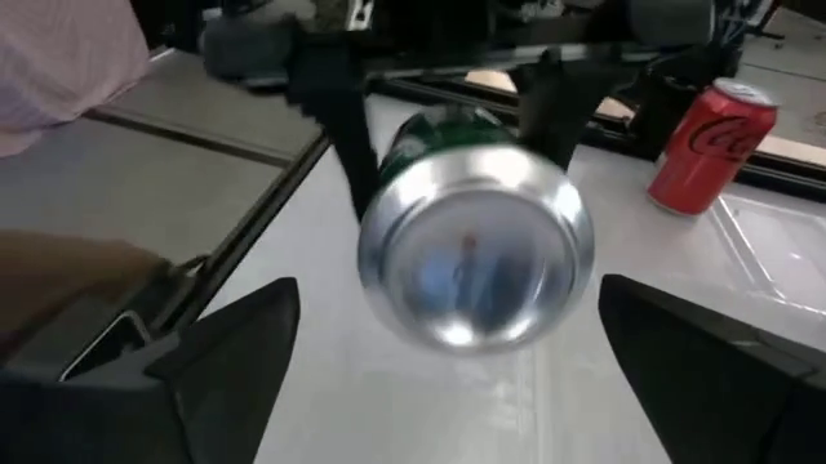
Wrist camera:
(1) The silver can near (x=478, y=237) is where the red can near (x=724, y=128) has to end up. Which way does it move, left or right?
Solution: left
(2) Would you say the red can near (x=724, y=128) is farther from the viewer than the silver can near (x=478, y=237), or closer to the viewer?
Solution: farther
(3) with the silver can near (x=478, y=237) as reference, is the red can near (x=724, y=128) up or down in the image
Solution: up
